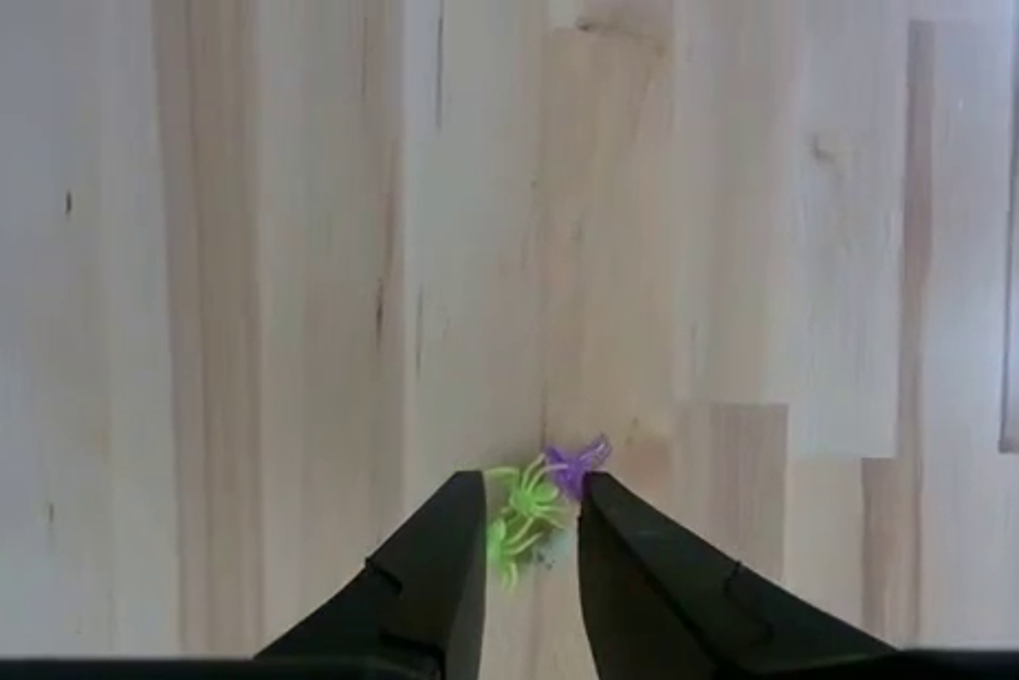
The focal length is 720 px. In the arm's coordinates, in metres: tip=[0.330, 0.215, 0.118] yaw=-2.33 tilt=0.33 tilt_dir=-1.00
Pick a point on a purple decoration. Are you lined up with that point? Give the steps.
Purple decoration: at (562, 474)
Spot straight below the gripper: (478, 435)
Error right in the image: about 0.027 m
Error up in the image: about -0.013 m
Image right, in the arm's axes = (cos(yaw), sin(yaw)) = (cos(-2.33), sin(-2.33)) = (-0.688, -0.725)
Image up, in the arm's axes = (-sin(yaw), cos(yaw)) = (0.725, -0.688)
Move = error right * image right + error up * image up = 0.027 * (-0.688, -0.725) + (-0.013) * (0.725, -0.688) = (-0.028, -0.011) m
Goal = tip + move = (0.330, 0.215) + (-0.028, -0.011) = (0.302, 0.204) m
Distance to move = sqrt((-0.028)^2 + (-0.011)^2) = 0.030 m
Lined up (within 0.02 m)? 0.030 >= 0.02, so no
